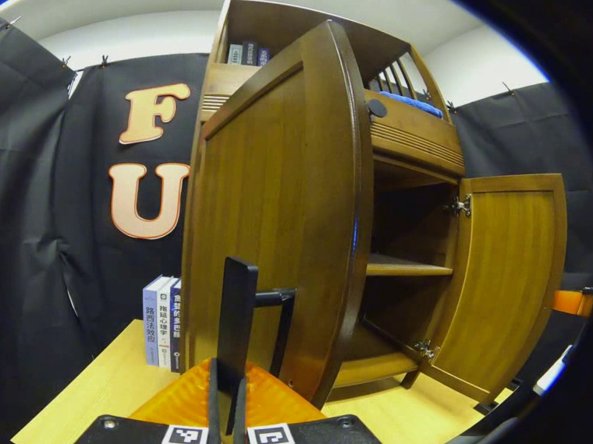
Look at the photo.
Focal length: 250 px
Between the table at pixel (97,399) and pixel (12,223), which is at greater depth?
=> Pixel (12,223)
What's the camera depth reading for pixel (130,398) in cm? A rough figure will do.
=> 31 centimetres
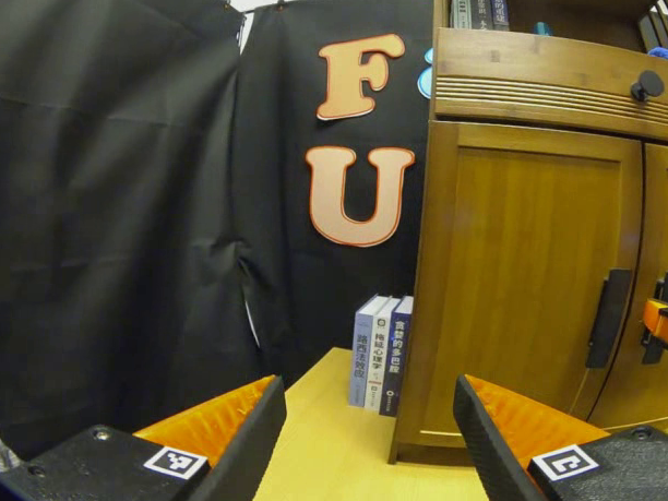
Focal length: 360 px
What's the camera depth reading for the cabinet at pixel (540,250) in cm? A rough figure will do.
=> 37 centimetres
